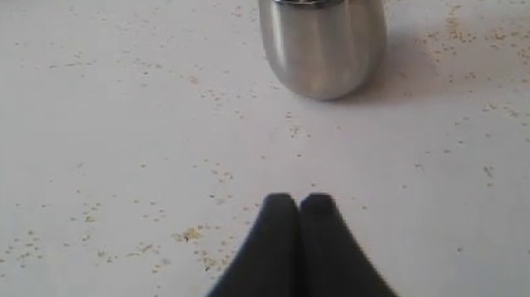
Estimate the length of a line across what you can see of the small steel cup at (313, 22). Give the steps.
Actual size ≈ 6.9 cm
Edge pixels: (262, 29), (384, 14)
Size in the image = sqrt((384 - 262)^2 + (29 - 14)^2) = 123 px
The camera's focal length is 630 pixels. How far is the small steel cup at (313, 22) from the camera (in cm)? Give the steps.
Distance from the camera = focal length * actual size / size in the image = 630 * 6.9 / 123 = 35.3 cm
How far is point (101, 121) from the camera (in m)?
0.393
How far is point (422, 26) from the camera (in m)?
0.422
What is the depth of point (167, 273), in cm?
29.3
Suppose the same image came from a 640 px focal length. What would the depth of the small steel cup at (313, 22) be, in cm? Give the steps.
Distance from the camera = focal length * actual size / size in the image = 640 * 6.9 / 123 = 35.9 cm
